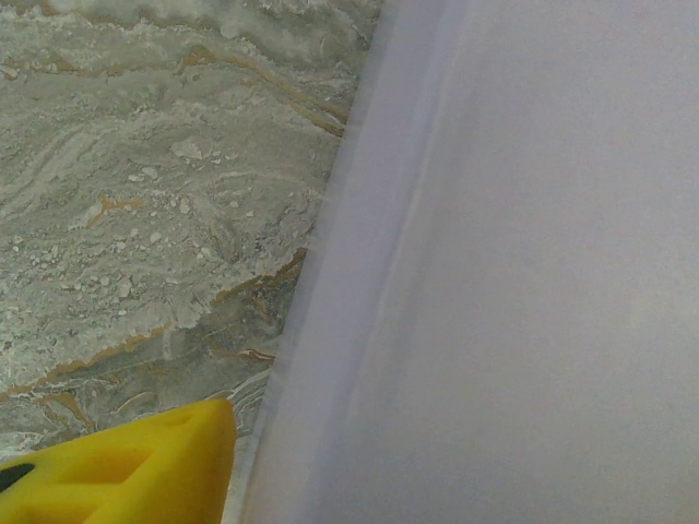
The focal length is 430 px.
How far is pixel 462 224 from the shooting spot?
0.140m

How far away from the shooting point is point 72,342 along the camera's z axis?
160 millimetres

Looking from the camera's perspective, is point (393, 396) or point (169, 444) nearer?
point (169, 444)

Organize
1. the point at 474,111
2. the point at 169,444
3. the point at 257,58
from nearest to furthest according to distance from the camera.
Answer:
1. the point at 169,444
2. the point at 474,111
3. the point at 257,58

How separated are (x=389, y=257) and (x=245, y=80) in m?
0.085

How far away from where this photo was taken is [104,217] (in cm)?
15.7

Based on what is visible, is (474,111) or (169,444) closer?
(169,444)

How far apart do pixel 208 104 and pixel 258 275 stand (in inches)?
2.64

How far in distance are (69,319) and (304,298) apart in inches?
3.45

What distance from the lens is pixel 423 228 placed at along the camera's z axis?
0.481 ft

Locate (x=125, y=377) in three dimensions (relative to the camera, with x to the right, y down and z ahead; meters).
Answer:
(-0.089, 0.044, 0.164)

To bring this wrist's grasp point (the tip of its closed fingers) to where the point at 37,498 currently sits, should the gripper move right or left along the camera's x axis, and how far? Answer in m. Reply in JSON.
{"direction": "left", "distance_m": 0.044}

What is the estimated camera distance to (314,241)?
17.1 centimetres

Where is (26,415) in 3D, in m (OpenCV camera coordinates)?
(-0.124, 0.058, 0.160)

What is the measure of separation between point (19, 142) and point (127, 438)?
13.2cm

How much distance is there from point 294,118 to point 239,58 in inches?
1.14

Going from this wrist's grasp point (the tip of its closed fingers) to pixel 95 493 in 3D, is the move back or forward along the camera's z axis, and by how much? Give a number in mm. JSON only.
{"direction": "back", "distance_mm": 35}

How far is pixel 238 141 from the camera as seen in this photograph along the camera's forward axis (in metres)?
0.162

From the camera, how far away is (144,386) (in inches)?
6.54

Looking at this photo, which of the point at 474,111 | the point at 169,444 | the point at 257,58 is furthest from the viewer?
the point at 257,58

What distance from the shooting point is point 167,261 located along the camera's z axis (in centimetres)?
16.2

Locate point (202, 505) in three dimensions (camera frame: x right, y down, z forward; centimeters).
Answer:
(-2.7, 4.4, 7.7)

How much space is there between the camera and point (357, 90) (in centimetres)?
16.7

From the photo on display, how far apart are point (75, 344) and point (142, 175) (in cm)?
6.9

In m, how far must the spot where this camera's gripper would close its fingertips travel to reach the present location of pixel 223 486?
0.031

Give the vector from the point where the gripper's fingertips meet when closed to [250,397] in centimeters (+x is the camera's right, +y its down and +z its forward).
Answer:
(-4.4, 2.0, 8.1)
